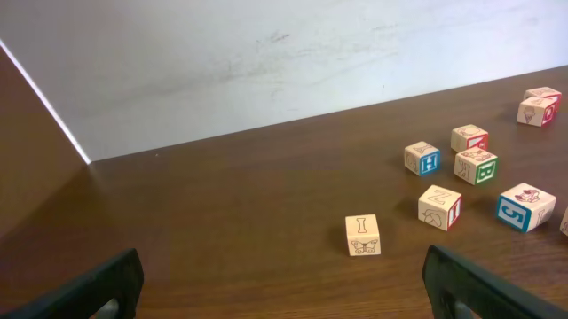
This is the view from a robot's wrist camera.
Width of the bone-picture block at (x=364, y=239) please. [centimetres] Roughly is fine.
3 centimetres.
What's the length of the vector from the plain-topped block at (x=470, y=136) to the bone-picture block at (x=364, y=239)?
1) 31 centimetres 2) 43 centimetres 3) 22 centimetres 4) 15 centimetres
3
